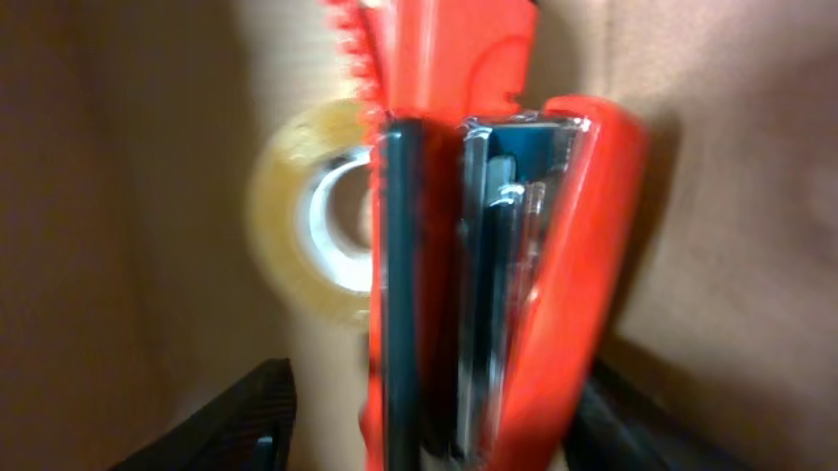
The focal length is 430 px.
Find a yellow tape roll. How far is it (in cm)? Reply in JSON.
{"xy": [316, 266], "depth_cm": 11.5}
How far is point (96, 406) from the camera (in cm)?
11.8
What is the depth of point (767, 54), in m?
0.093
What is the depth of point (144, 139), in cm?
11.5
